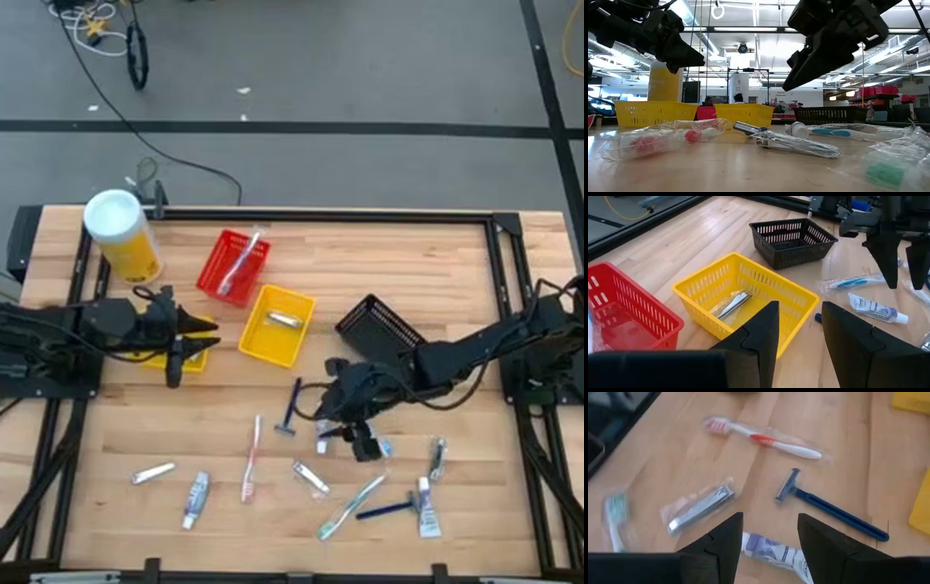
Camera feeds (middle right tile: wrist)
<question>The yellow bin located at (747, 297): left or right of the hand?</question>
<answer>left</answer>
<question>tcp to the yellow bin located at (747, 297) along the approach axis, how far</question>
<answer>18.4 cm</answer>
